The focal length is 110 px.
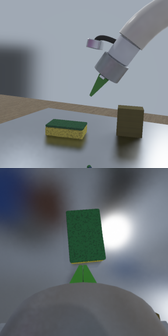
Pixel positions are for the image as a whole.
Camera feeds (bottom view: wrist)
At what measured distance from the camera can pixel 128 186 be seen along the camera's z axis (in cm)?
28.8

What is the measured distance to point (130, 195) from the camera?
284 mm

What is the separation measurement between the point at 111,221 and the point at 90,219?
0.063 meters

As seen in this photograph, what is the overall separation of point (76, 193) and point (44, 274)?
0.205m

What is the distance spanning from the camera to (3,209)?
263 millimetres

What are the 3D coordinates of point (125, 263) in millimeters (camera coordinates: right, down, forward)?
(93, 25, 253)

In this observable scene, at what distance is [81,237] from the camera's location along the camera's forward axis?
227 millimetres

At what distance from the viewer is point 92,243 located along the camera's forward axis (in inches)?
8.88

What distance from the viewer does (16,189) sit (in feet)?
0.898

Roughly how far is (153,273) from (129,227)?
0.117 metres

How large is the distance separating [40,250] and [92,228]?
0.406ft

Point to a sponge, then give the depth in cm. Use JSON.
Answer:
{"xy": [85, 236], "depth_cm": 22.7}

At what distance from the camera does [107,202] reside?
10.92 inches

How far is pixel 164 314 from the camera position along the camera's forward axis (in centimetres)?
23.8

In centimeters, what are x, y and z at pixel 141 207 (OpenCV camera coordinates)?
(14.2, -11.1, 27.9)

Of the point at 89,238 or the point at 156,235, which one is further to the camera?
the point at 156,235

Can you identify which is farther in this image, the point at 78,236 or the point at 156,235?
the point at 156,235
